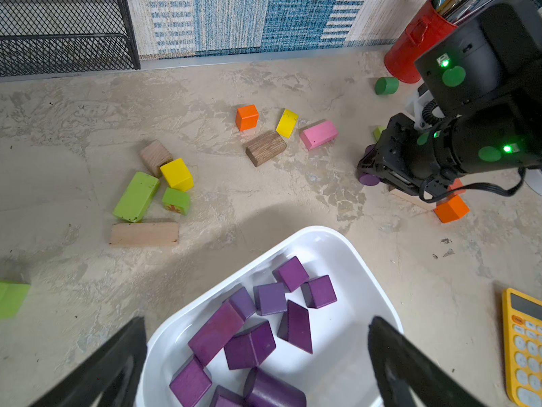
Operator: Farther one, point (x=14, y=288) or point (x=144, y=25)?
Robot: For point (x=14, y=288) versus point (x=144, y=25), the deeper object is point (x=144, y=25).
Operator: Compute the depth of point (x=474, y=130) in camera coordinates.
Robot: As far as I can tell, point (x=474, y=130) is 8.3 inches from the camera.
Operator: Depth-wise, which is further back, point (x=318, y=43) or point (x=167, y=76)?
Robot: Comparing point (x=318, y=43) with point (x=167, y=76), the object at greater depth is point (x=318, y=43).
Operator: What distance is point (x=444, y=192) from the camera at?
Robot: In this image, the depth of point (x=444, y=192) is roughly 11.8 inches.
Operator: Depth to point (x=180, y=177), please.
Robot: The photo places point (x=180, y=177) at a depth of 11.0 inches.
